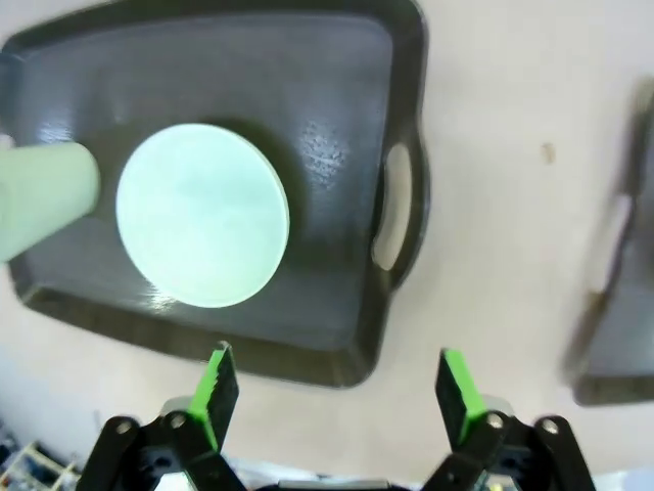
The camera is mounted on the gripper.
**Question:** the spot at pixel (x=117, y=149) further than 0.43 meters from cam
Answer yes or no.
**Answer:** No.

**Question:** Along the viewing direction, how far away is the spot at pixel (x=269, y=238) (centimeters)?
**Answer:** About 21.6 centimeters.

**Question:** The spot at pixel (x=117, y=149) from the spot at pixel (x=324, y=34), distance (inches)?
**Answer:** About 7.2 inches.

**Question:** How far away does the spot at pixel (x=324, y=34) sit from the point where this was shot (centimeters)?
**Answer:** About 21.4 centimeters.

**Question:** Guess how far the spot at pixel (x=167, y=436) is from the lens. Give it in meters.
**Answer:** About 0.088 meters.

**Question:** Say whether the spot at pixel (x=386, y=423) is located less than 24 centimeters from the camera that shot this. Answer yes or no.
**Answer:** No.

